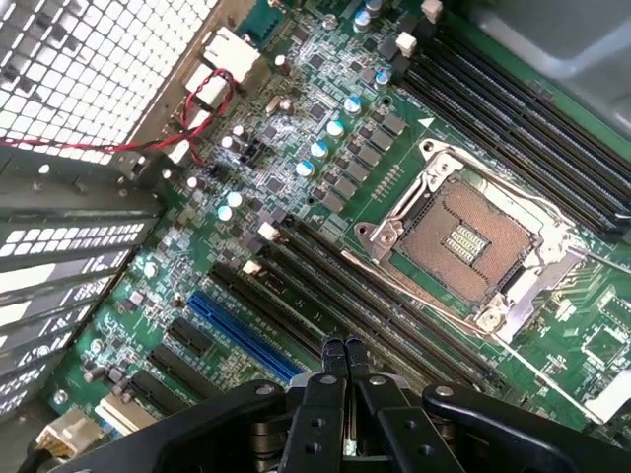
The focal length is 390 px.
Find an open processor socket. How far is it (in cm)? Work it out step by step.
Location: (473, 240)
Opposite edges: (401, 195), (551, 288)
Size in pixels = √((551 − 401)² + (288 − 195)²) = 176 px
True size ≈ 8.8 cm
Depth = focal length × true size ÷ size in pixels = 390 × 8.8 ÷ 176 = 19.5 cm
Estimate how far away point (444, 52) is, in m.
0.20
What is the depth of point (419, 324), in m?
0.21
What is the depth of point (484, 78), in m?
0.20
